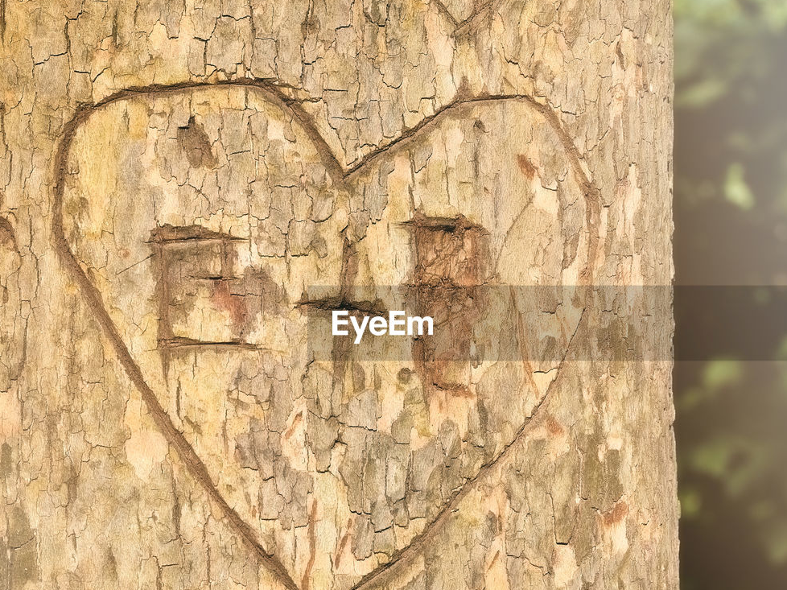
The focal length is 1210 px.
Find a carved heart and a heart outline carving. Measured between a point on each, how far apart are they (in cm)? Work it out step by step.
Carved heart: pixel (248, 272), depth ≈ 53.9 cm
Heart outline carving: pixel (335, 175), depth ≈ 54.1 cm
Gap across the image ≈ 5.8 cm
Depth gap = 54.1 − 53.9 = 0.2 cm
Straight-line distance = √(gap across the image² + depth gap²) = √(5.8² + 0.2²) = 5.8 cm
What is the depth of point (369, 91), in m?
0.544
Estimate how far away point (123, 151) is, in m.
0.541
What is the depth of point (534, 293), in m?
0.559
